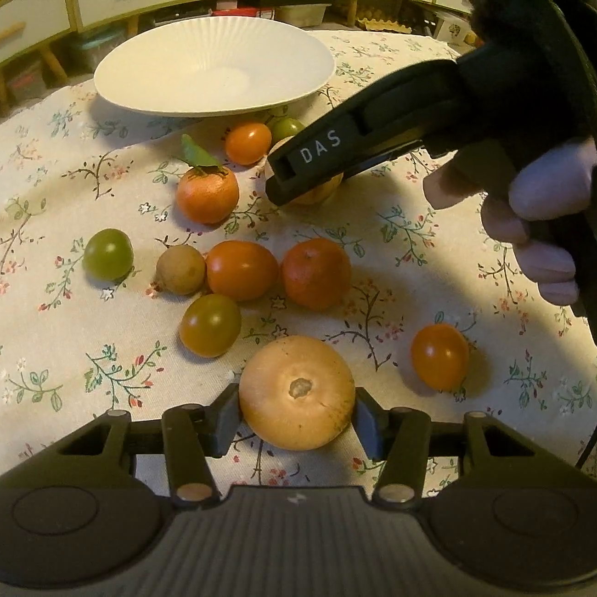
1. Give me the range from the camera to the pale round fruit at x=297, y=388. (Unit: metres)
0.129 m
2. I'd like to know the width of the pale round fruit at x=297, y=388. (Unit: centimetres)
4.6 cm
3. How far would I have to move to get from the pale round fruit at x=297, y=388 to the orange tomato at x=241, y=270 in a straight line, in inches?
2.8 in
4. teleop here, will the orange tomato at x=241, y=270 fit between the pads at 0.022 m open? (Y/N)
N
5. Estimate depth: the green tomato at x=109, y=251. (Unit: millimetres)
164 mm
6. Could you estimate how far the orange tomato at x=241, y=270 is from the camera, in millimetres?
169 mm
